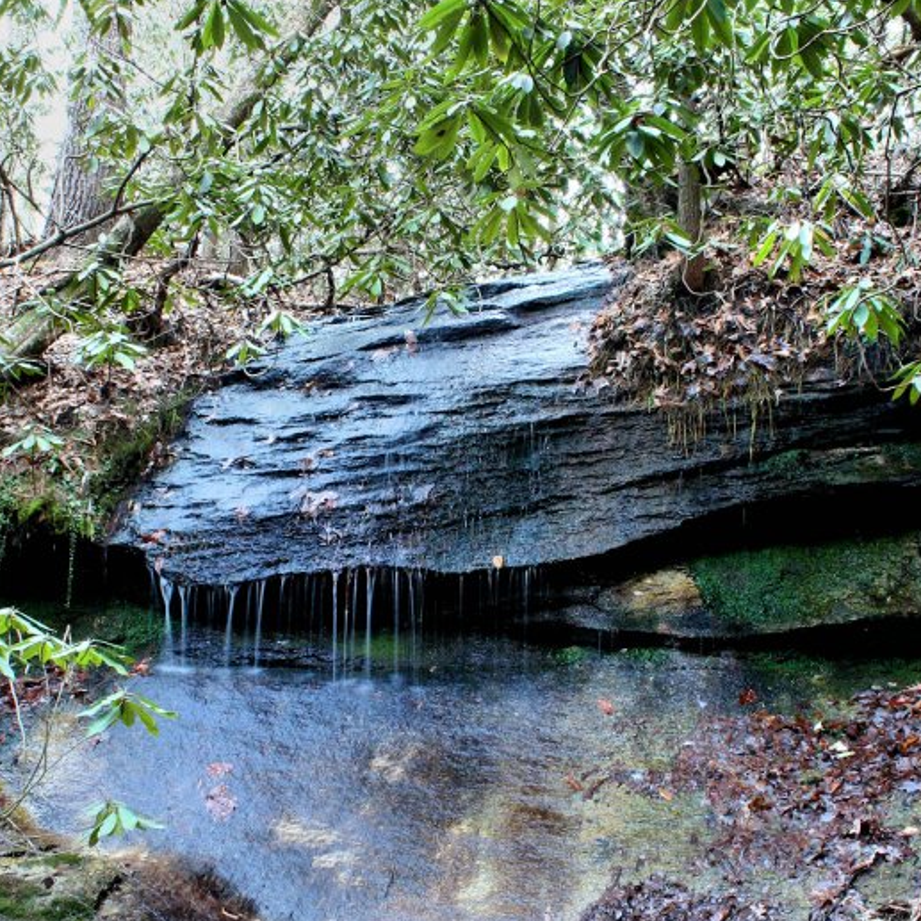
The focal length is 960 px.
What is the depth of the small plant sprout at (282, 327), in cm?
805.5
